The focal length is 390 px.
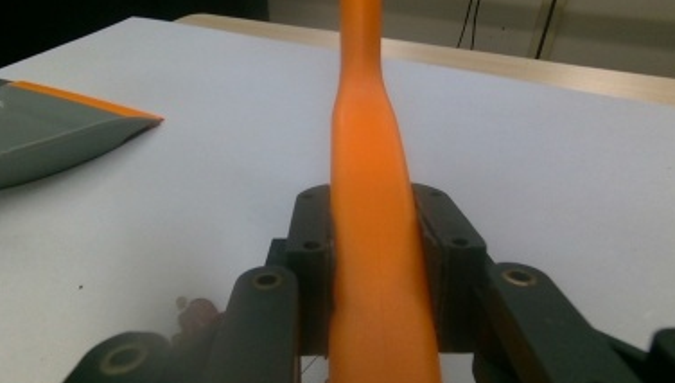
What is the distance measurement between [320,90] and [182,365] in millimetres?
278

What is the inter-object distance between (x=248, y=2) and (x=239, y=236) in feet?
3.785

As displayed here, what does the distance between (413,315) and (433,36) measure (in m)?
1.442

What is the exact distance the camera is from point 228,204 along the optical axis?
0.712 ft

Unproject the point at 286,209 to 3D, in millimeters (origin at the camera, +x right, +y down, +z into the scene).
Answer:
(-28, 10, 212)

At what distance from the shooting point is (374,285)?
0.079m

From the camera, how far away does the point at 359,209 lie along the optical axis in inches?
3.47

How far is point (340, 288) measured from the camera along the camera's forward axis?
0.080 m

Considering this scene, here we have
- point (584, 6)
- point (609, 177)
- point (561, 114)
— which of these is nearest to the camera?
point (609, 177)

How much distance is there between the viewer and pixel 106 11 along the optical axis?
33.16 inches

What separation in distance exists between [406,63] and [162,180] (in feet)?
0.752

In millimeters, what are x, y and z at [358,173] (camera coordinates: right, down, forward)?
(5, -4, 91)

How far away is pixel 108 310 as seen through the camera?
0.168 metres

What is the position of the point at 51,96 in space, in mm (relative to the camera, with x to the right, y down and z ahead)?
(-240, -80, 321)

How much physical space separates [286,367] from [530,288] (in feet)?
0.143

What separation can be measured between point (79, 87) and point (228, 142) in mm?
187

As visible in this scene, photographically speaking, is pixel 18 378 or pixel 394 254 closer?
pixel 394 254

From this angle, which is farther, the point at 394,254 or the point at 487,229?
the point at 487,229

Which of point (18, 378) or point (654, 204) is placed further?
point (654, 204)

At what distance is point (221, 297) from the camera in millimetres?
171

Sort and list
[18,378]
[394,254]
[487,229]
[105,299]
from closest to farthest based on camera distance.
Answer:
[394,254] < [18,378] < [105,299] < [487,229]

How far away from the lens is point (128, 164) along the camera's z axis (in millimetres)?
251

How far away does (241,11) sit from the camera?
3.792ft
